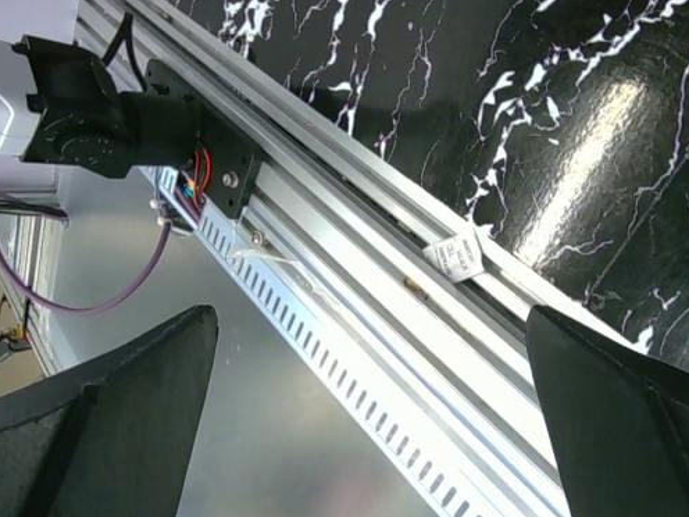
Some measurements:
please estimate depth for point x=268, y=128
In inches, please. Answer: About 17.6 inches
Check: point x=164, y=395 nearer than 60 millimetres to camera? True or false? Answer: False
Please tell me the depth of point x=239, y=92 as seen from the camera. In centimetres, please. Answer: About 46.7 centimetres
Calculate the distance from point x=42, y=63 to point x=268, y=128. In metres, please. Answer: About 0.163 metres
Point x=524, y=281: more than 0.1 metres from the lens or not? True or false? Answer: True
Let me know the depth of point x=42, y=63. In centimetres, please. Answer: About 38.0 centimetres
